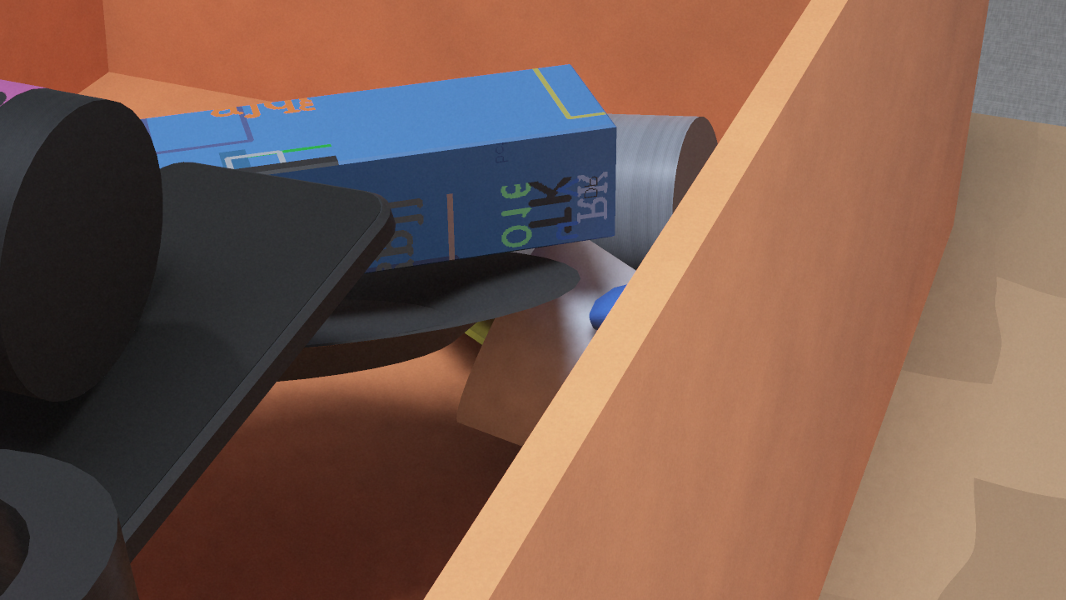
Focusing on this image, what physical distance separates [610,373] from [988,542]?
365 mm

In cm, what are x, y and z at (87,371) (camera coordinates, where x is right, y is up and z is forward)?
(-9.8, -1.6, 42.2)

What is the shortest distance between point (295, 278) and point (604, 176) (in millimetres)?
128

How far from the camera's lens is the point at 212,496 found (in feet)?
2.002

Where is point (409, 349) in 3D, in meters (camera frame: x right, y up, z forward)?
(-0.032, -0.013, 0.492)

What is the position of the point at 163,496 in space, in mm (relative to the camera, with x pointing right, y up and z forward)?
(-77, -41, 399)

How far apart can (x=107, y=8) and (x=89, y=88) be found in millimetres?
38

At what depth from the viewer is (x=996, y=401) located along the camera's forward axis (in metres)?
0.679

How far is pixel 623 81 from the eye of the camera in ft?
2.648

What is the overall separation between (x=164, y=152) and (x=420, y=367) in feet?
0.592

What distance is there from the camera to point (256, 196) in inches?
18.57

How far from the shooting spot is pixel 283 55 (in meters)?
0.859

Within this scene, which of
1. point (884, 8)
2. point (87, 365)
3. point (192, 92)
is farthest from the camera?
point (192, 92)

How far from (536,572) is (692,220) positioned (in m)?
0.086

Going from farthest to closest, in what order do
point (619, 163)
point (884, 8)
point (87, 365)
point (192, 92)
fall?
point (192, 92), point (619, 163), point (884, 8), point (87, 365)

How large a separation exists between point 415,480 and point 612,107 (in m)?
0.250

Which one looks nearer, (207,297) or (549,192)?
(207,297)

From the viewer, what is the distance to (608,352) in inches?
10.96

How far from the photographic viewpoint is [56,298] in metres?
0.404

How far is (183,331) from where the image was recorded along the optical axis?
437 millimetres

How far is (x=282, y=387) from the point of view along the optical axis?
666 millimetres

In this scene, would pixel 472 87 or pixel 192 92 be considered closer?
pixel 472 87
